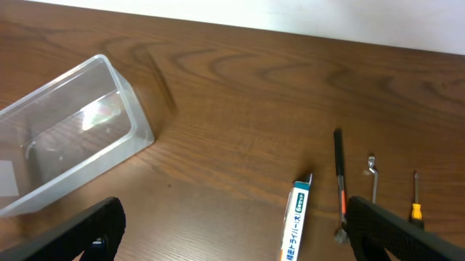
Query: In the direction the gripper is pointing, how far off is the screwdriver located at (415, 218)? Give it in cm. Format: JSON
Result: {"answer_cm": 20.1}
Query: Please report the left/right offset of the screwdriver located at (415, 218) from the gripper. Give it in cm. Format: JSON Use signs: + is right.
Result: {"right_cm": 28.6}
